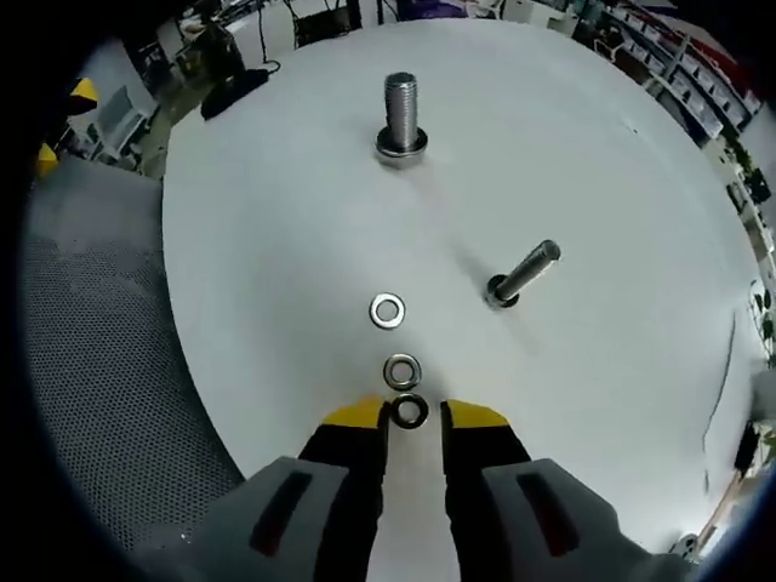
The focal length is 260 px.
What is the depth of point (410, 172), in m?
0.164
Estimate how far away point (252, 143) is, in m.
0.184
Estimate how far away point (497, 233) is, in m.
0.151
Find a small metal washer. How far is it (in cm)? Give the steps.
Location: (386, 297)
Endpoints: (387, 294), (387, 329)
Size in the image = 329 - 294 = 35 px
Real size: about 1.9 cm
Depth = focal length * real size / size in the image = 260 * 1.9 / 35 = 14.1 cm
